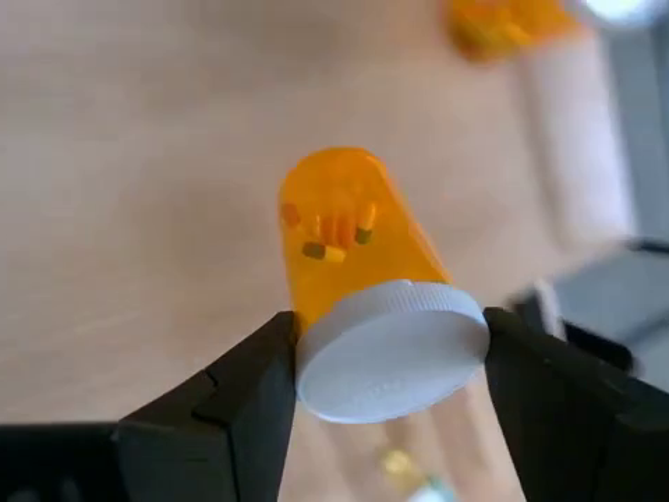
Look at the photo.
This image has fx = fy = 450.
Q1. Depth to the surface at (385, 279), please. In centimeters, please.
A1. 9.6 centimeters.

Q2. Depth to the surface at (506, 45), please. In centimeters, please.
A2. 17.9 centimeters.

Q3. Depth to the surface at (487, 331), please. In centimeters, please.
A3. 9.2 centimeters.

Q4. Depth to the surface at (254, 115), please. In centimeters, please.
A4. 16.5 centimeters.

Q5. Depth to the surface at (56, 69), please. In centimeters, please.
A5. 14.8 centimeters.

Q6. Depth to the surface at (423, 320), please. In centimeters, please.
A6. 8.9 centimeters.

